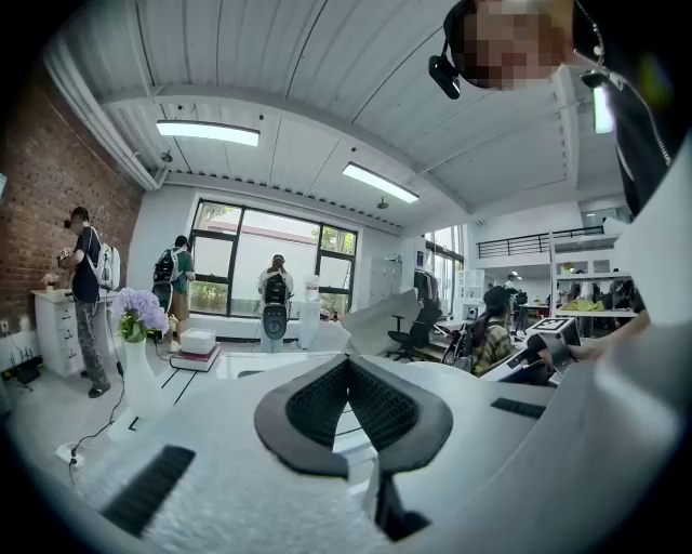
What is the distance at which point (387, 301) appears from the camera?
3.383 metres

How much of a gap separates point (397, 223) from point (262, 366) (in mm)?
4193

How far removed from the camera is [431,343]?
282.8 centimetres

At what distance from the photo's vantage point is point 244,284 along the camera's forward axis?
9.555 ft

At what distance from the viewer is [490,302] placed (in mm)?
1009

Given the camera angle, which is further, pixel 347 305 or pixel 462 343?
pixel 347 305

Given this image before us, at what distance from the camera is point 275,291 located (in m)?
2.049

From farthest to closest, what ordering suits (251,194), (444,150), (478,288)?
1. (478,288)
2. (251,194)
3. (444,150)

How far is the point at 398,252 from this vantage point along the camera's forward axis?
170.43 inches

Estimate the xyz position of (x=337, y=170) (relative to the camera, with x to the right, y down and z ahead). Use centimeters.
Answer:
(-12.8, -162.7, 228.0)

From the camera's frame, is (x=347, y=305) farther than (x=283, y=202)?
Yes

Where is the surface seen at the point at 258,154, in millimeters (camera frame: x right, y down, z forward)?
(-1267, -1766, 1896)

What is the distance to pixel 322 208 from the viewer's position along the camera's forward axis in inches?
129.34

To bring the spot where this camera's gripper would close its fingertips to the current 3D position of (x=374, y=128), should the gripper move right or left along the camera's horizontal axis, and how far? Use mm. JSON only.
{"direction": "right", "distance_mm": 311}

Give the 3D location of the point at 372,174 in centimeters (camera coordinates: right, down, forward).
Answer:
(32.0, -122.7, 179.8)

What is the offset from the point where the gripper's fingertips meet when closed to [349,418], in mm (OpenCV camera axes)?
(3, 364, 279)

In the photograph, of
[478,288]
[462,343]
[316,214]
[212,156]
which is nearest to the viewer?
[462,343]

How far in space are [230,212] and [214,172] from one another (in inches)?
33.53

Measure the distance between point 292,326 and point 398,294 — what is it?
2.337 meters

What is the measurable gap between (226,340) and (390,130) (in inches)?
155.29

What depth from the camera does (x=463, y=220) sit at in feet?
9.132

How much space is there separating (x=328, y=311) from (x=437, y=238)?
4875 mm

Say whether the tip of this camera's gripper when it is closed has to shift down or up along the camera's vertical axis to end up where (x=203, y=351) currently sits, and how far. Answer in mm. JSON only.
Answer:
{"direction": "down", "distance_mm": 255}

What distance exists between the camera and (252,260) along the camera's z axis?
9.842 ft

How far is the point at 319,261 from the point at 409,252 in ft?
8.509

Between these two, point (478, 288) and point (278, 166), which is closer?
point (278, 166)

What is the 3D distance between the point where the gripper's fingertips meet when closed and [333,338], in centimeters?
112.5
